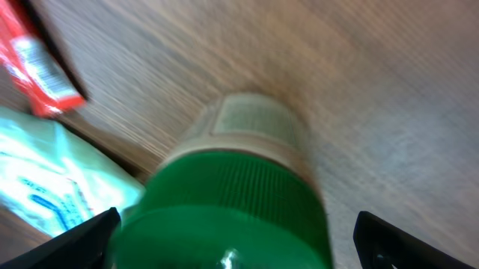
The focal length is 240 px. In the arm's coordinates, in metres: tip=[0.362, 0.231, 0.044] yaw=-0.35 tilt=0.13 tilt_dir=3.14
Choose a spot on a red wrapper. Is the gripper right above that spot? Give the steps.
Red wrapper: pixel (37, 74)
Spot straight below the gripper: (248, 150)
Gap right in the image ≈ -0.116 m
Gap up in the image ≈ 0.043 m
Image right, in the arm's axes = (cos(yaw), sin(yaw)) = (cos(-0.35), sin(-0.35)) = (0.939, -0.343)
Image up, in the arm's axes = (-sin(yaw), cos(yaw)) = (0.343, 0.939)
Move = gap right * image right + gap up * image up = -0.116 * (0.939, -0.343) + 0.043 * (0.343, 0.939) = (-0.094, 0.080) m
Target = tip + move = (0.362, 0.231) + (-0.094, 0.080) = (0.268, 0.311) m
Distance to move = sqrt((-0.094)^2 + 0.080^2) = 0.123 m
Lined up (within 0.02 m)? 0.123 >= 0.02, so no
